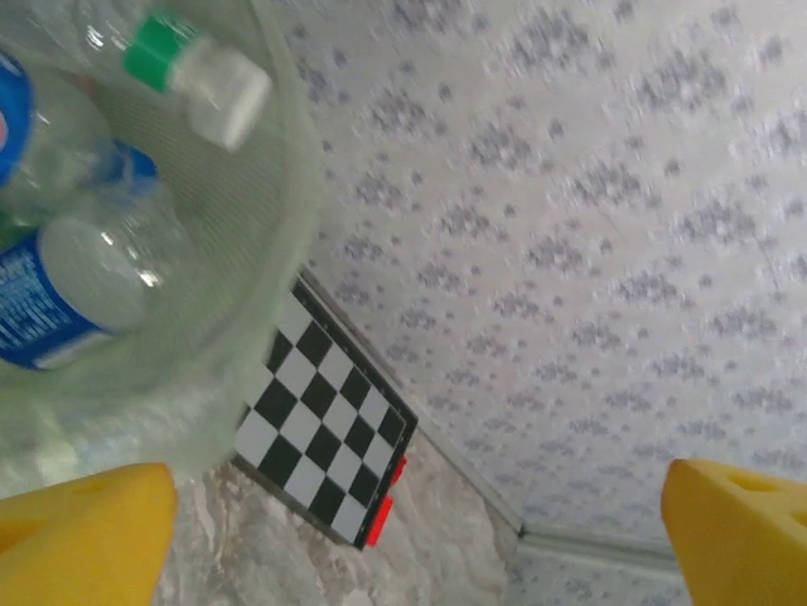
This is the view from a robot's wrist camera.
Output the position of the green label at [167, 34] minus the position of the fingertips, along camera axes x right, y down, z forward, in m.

[-0.100, -0.144, 0.106]

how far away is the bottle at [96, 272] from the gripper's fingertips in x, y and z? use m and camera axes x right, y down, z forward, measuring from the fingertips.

[-0.132, -0.048, 0.111]

